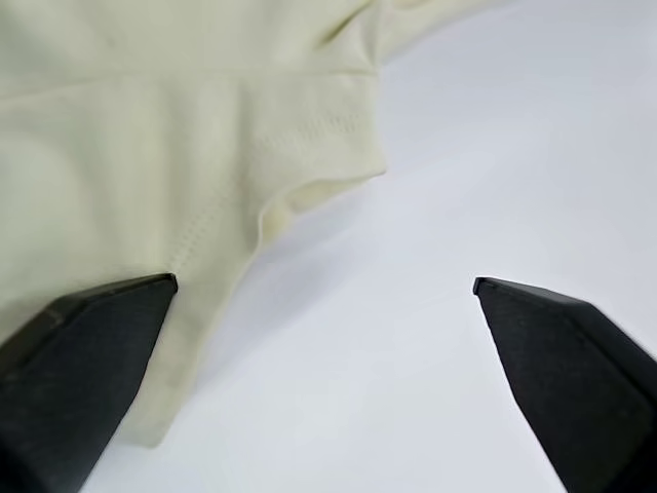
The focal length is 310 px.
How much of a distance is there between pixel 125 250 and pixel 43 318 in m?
0.041

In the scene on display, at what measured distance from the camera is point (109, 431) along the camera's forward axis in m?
0.070

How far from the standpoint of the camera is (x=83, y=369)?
2.49 inches

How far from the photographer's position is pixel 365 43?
0.507ft

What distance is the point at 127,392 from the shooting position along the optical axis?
0.251 feet

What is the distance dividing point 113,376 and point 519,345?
0.319 ft

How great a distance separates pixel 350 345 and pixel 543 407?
10.4 cm

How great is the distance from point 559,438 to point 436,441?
0.408 feet

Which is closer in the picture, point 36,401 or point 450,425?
point 36,401

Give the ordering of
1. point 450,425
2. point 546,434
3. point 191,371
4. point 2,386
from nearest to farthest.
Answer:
1. point 2,386
2. point 546,434
3. point 191,371
4. point 450,425

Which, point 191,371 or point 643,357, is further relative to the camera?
point 191,371

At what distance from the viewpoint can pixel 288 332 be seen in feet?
0.510

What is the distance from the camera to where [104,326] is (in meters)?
0.070

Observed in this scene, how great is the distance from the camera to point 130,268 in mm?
97

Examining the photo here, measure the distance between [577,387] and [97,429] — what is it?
0.320 ft

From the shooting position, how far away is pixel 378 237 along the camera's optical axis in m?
0.172

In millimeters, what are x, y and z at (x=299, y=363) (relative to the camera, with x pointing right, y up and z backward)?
(-15, -50, -156)

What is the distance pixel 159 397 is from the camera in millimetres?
99

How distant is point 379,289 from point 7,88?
17.3 cm

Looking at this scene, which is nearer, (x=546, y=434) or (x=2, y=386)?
(x=2, y=386)

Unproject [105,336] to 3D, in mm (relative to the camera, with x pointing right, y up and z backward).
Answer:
(-50, -16, -70)

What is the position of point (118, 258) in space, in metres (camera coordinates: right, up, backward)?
(-0.065, 0.002, -0.097)

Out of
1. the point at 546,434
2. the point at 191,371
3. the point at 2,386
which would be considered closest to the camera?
the point at 2,386
